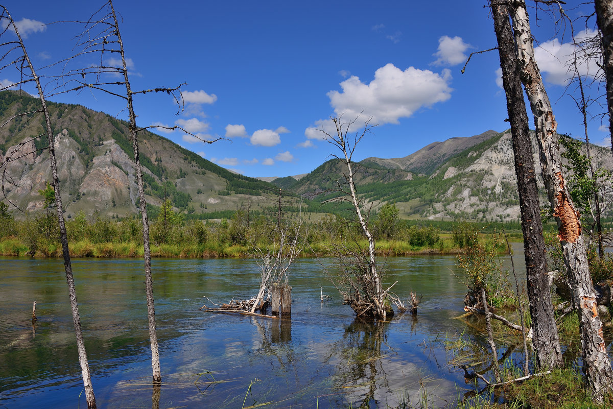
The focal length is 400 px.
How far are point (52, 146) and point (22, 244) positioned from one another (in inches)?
1649

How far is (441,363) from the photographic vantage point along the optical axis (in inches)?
383

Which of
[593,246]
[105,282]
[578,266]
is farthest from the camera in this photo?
[105,282]

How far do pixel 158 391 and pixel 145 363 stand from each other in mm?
2167

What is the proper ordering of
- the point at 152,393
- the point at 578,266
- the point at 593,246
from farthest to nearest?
the point at 593,246
the point at 152,393
the point at 578,266

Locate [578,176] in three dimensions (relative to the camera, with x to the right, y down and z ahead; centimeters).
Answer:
(985, -102, 1445)

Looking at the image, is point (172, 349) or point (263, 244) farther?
point (263, 244)

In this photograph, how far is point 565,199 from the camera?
6.01 m

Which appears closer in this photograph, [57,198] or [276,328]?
[57,198]

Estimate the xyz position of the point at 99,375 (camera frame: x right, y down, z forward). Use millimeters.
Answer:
(-4759, 3941, 9180)

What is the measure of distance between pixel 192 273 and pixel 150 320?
2279 centimetres

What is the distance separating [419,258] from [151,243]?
29.4 m

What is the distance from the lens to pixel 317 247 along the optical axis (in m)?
43.7

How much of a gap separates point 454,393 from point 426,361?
87.0 inches

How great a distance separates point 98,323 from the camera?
47.0 feet

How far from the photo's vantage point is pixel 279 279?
51.9ft

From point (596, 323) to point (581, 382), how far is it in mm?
1098

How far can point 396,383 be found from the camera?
8.42 meters

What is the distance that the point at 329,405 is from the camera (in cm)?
741

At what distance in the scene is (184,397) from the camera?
25.8 ft

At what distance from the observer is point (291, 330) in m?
13.3

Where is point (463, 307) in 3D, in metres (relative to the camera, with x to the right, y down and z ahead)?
(6.68, 4.37, 16.95)

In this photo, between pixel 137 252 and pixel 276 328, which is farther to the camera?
pixel 137 252
